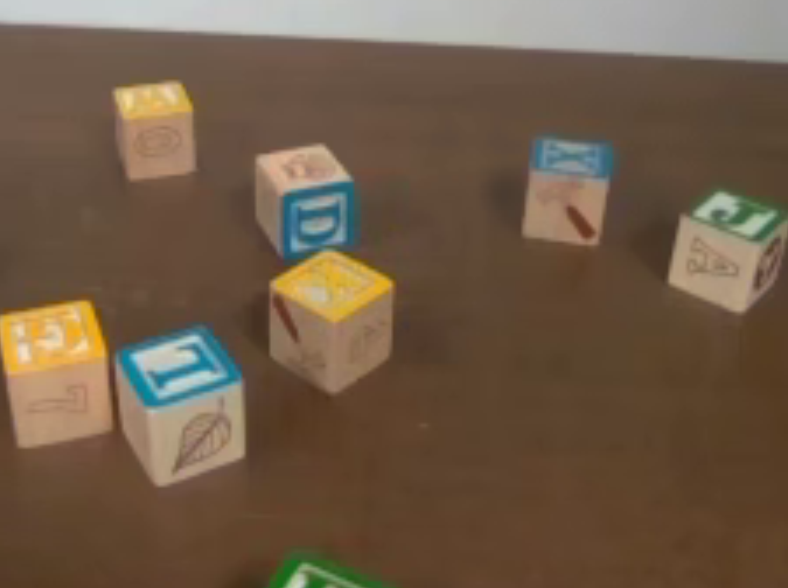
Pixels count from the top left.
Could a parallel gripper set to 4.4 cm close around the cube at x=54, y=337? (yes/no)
yes
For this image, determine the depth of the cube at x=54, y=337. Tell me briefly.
The cube at x=54, y=337 has a depth from the camera of 35.0 cm.
